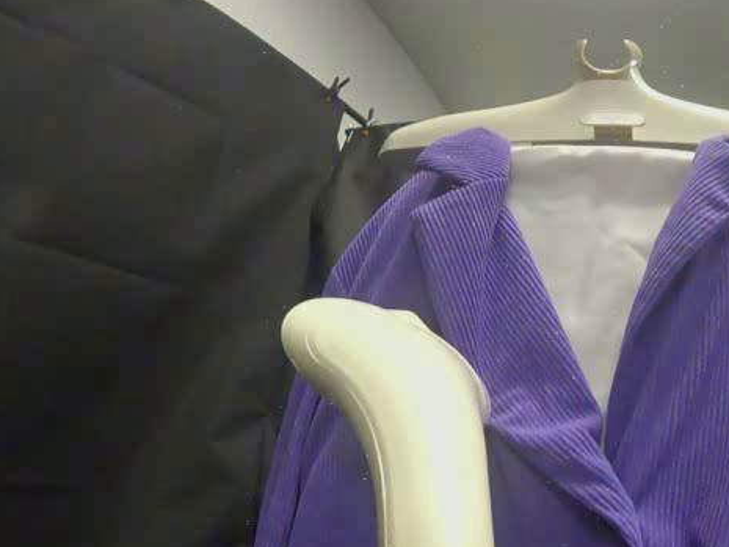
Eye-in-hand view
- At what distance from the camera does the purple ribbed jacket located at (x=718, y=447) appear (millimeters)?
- 177 mm
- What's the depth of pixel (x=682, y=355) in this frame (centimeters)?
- 21.0 cm
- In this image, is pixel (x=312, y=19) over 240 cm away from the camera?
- no
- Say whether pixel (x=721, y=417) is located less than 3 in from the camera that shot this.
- no
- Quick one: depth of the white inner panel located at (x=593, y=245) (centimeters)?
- 28.5 cm
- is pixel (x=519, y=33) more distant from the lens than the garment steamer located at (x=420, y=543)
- yes
